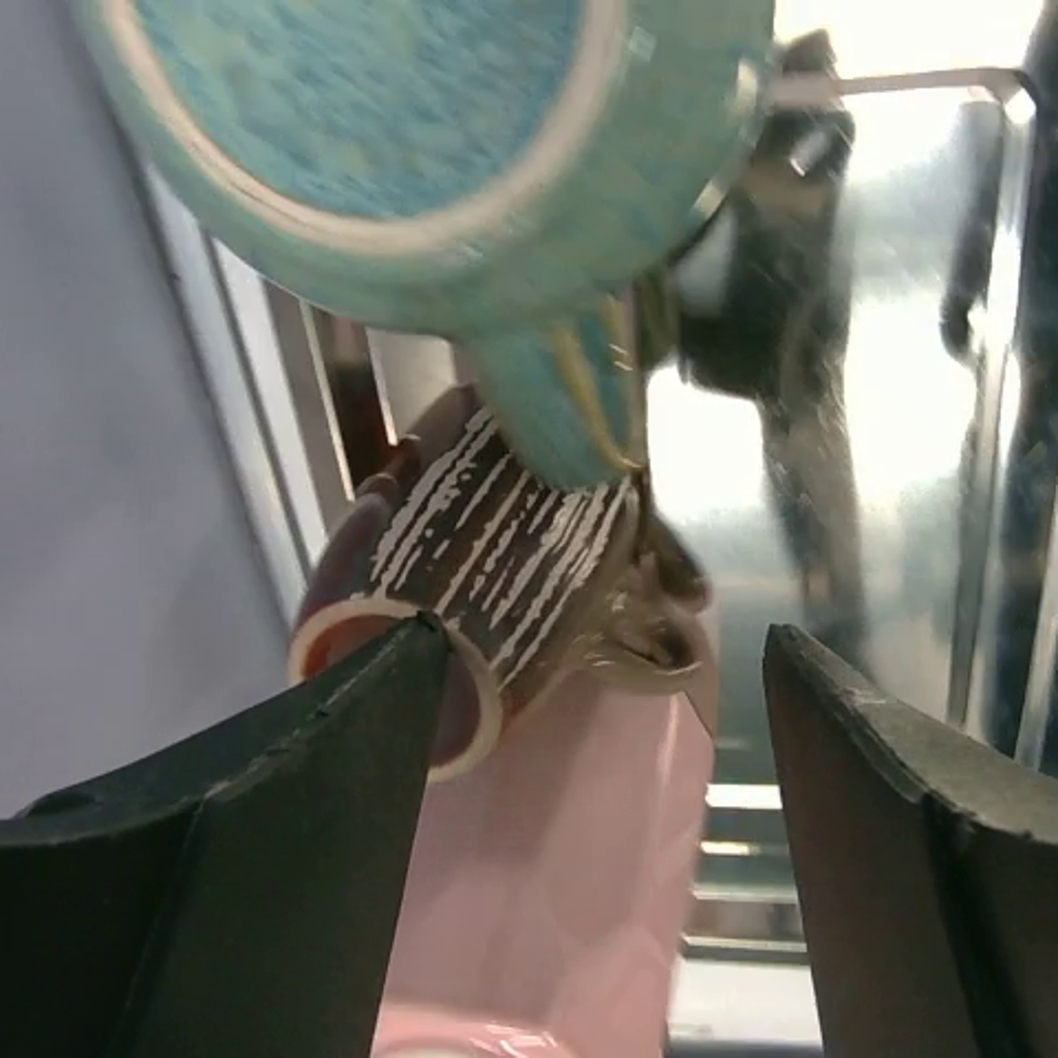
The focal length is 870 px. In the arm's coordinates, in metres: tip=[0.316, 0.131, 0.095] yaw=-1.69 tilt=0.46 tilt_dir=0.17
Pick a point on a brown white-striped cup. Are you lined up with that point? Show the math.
Brown white-striped cup: pixel (490, 552)
Spot straight below the gripper: (642, 513)
Gap right in the image ≈ -0.026 m
Gap up in the image ≈ 0.003 m
Image right, in the arm's axes = (cos(yaw), sin(yaw)) = (cos(-1.69), sin(-1.69)) = (-0.119, -0.993)
Image up, in the arm's axes = (-sin(yaw), cos(yaw)) = (0.993, -0.119)
Move = gap right × image right + gap up × image up = -0.026 × (-0.119, -0.993) + 0.003 × (0.993, -0.119) = (0.006, 0.025) m
New position = tip + move = (0.316, 0.131) + (0.006, 0.025) = (0.322, 0.156) m
Distance to move = √(0.006² + 0.025²) = 0.026 m
Lined up (within 0.02 m)? 0.026 ≥ 0.02, so no
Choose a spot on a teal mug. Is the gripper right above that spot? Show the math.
Teal mug: pixel (413, 133)
Spot straight below the gripper: (642, 513)
Gap right in the image ≈ -0.024 m
Gap up in the image ≈ 0.079 m
Image right, in the arm's axes = (cos(yaw), sin(yaw)) = (cos(-1.69), sin(-1.69)) = (-0.119, -0.993)
Image up, in the arm's axes = (-sin(yaw), cos(yaw)) = (0.993, -0.119)
Move = gap right × image right + gap up × image up = -0.024 × (-0.119, -0.993) + 0.079 × (0.993, -0.119) = (0.081, 0.014) m
New position = tip + move = (0.316, 0.131) + (0.081, 0.014) = (0.397, 0.145) m
Distance to move = √(0.081² + 0.014²) = 0.082 m
Lined up (within 0.02 m)? 0.082 ≥ 0.02, so no
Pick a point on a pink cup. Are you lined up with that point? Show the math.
Pink cup: pixel (567, 882)
Spot straight below the gripper: (642, 513)
Gap right in the image ≈ -0.009 m
Gap up in the image ≈ -0.063 m
Image right, in the arm's axes = (cos(yaw), sin(yaw)) = (cos(-1.69), sin(-1.69)) = (-0.119, -0.993)
Image up, in the arm's axes = (-sin(yaw), cos(yaw)) = (0.993, -0.119)
Move = gap right × image right + gap up × image up = -0.009 × (-0.119, -0.993) + (-0.063) × (0.993, -0.119) = (-0.061, 0.016) m
New position = tip + move = (0.316, 0.131) + (-0.061, 0.016) = (0.255, 0.147) m
Distance to move = √((-0.061)² + 0.016²) = 0.063 m
Lined up (within 0.02 m)? 0.063 ≥ 0.02, so no
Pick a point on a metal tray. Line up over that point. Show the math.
Metal tray: pixel (898, 265)
Spot straight below the gripper: (642, 513)
Gap right in the image ≈ 0.053 m
Gap up in the image ≈ 0.051 m
Image right, in the arm's axes = (cos(yaw), sin(yaw)) = (cos(-1.69), sin(-1.69)) = (-0.119, -0.993)
Image up, in the arm's axes = (-sin(yaw), cos(yaw)) = (0.993, -0.119)
Move = gap right × image right + gap up × image up = 0.053 × (-0.119, -0.993) + 0.051 × (0.993, -0.119) = (0.044, -0.059) m
New position = tip + move = (0.316, 0.131) + (0.044, -0.059) = (0.360, 0.072) m
Distance to move = √(0.044² + (-0.059)²) = 0.074 m
Lined up to begin with (within 0.02 m)? 0.074 ≥ 0.02, so no
